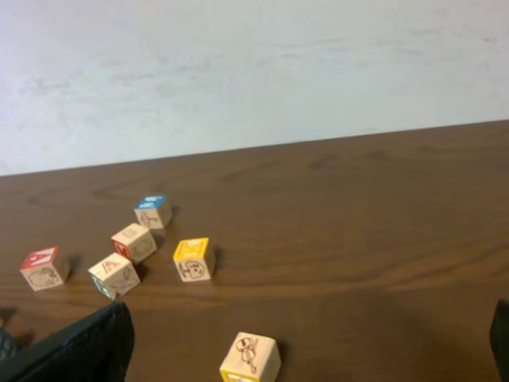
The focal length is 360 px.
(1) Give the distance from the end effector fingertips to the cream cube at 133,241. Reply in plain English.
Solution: Straight-line range from the fingertips to the cream cube at 133,241: 33.1 cm.
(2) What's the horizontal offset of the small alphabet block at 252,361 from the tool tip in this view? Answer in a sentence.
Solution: The left/right gap between the gripper fingers and the small alphabet block at 252,361 measures 3.6 cm to the left.
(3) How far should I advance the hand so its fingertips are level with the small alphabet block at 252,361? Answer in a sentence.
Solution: Ignoring sideways offset, the small alphabet block at 252,361 is ahead of the fingertips along the approach axis by 10.4 cm.
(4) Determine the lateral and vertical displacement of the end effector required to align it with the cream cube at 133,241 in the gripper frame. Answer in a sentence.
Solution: It's 17.9 cm to the left and 12.4 cm down in the gripper's frame.
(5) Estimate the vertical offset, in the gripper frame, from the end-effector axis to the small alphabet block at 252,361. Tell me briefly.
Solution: It's 12.9 cm down in the gripper's frame.
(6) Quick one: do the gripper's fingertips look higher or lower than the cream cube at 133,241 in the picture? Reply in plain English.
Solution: In the picture, the gripper's fingertips appear lower than the cream cube at 133,241.
